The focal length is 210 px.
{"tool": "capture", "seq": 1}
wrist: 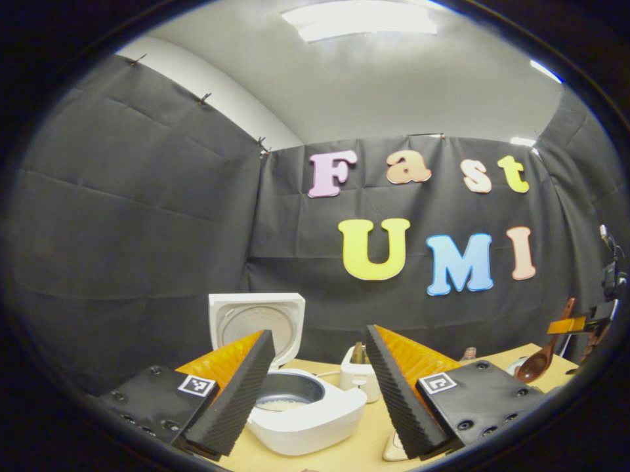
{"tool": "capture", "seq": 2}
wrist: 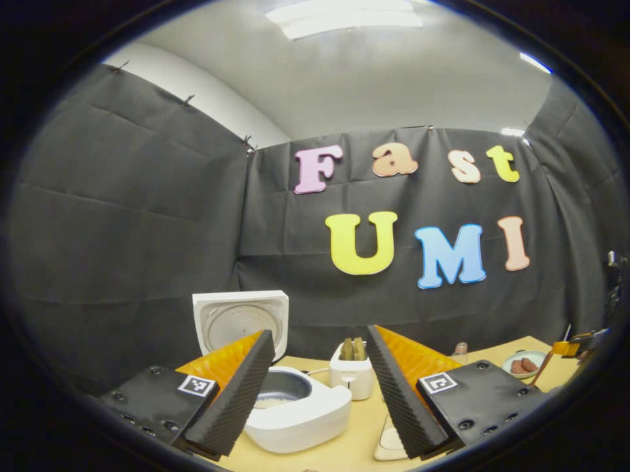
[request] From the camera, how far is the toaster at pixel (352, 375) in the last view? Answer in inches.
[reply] 18.5 inches
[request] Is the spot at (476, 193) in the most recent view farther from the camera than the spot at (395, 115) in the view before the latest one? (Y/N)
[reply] N
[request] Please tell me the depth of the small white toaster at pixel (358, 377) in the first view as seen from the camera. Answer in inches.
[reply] 18.3 inches
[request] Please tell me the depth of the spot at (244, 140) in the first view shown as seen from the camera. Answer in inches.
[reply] 48.8 inches
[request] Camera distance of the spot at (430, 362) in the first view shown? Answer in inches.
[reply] 3.1 inches
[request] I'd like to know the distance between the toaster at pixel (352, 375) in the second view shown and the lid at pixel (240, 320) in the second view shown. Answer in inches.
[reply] 14.2 inches
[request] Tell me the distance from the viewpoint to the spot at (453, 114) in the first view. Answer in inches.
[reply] 71.5 inches
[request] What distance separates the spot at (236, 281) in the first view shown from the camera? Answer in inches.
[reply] 42.3 inches
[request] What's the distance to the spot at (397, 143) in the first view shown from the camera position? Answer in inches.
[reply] 43.9 inches
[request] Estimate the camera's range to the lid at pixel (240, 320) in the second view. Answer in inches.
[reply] 18.7 inches
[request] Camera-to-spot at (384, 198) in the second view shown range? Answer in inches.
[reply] 39.3 inches
